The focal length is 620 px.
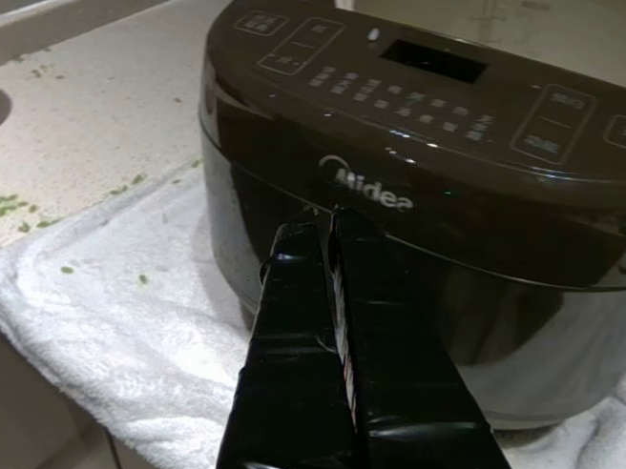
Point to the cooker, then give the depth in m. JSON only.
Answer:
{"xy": [465, 156], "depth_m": 0.222}

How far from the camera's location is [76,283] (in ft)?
1.354

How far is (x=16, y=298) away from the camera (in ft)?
1.306

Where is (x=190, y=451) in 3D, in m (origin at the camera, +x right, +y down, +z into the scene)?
(-0.070, 0.122, 0.335)

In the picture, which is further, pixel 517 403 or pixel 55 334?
pixel 55 334

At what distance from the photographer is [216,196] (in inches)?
12.18

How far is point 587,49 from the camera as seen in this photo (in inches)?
18.81

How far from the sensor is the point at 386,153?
229 mm

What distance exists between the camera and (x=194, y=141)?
0.561m

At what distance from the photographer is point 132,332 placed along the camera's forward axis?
38.4 cm

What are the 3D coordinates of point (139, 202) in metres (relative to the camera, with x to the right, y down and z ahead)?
(-0.140, -0.024, 0.483)

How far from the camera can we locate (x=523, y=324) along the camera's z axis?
24.5cm

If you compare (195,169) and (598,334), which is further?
(195,169)

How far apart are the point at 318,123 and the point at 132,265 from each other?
24.0cm

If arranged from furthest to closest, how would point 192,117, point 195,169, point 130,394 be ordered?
point 192,117
point 195,169
point 130,394

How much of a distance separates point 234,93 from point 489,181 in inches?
4.44

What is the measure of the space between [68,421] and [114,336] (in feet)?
0.868

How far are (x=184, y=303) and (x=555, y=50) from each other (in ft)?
1.136
